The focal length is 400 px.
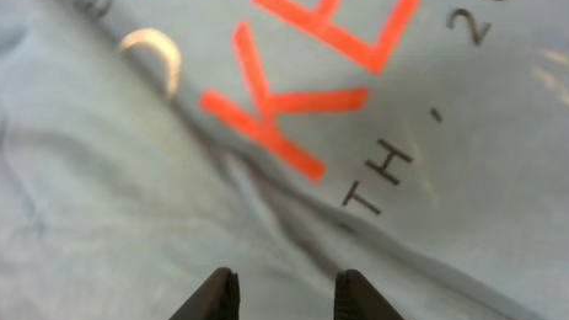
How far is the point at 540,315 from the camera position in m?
0.141

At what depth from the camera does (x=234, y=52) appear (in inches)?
6.13

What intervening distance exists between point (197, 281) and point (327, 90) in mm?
91

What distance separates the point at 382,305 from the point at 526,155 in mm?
98

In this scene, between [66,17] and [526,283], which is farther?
[66,17]

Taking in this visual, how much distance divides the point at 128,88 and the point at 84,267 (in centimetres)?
7.8

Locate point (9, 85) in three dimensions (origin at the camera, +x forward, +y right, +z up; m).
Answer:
(0.169, -0.119, 0.032)

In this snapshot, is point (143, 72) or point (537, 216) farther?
point (143, 72)

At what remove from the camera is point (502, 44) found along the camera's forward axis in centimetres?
13.9

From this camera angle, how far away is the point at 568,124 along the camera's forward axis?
13.6 centimetres

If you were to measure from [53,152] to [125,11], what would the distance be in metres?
0.066

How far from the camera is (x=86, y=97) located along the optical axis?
0.535ft

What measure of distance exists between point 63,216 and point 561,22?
205 millimetres

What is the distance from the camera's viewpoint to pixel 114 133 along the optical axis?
6.39 inches

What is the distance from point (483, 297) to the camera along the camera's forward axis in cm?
14.4

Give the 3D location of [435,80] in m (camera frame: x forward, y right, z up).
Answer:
(0.143, 0.055, 0.029)

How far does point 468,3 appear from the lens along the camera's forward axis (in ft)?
0.459

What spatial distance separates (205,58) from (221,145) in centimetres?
3.6

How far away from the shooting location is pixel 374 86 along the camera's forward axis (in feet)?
0.483

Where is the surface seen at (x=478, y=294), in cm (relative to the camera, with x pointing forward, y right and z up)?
(14.5, 7.0, -4.8)
